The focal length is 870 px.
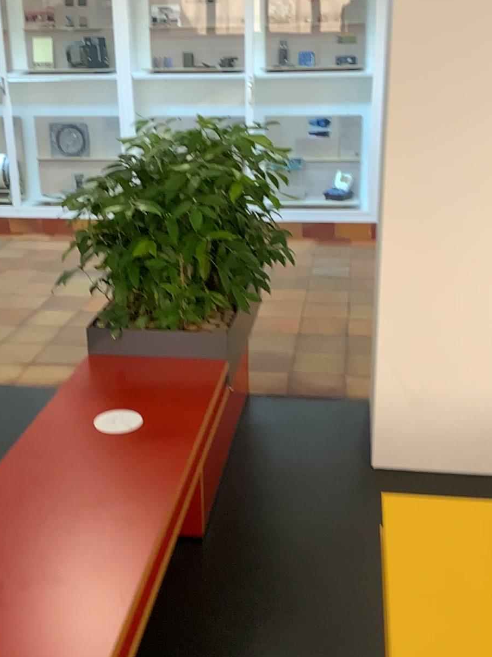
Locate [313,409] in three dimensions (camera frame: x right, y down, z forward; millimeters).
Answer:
(283, 334, 3628)

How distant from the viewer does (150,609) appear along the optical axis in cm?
239

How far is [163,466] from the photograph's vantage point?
2290 millimetres

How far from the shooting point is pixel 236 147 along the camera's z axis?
313 cm

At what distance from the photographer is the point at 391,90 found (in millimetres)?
2680

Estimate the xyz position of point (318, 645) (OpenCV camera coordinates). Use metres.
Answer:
(0.19, 0.83, 2.30)

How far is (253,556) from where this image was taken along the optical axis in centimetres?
265

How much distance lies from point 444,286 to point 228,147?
36.3 inches

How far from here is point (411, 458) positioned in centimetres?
308

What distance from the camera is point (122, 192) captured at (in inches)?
116

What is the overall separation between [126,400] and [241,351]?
70 cm

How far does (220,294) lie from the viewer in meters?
3.05

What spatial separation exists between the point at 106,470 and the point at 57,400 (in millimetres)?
453

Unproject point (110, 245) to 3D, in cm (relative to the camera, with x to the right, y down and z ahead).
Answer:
(-47, -29, 301)

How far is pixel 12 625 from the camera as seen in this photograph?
170cm

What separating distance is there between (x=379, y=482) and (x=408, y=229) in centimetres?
89
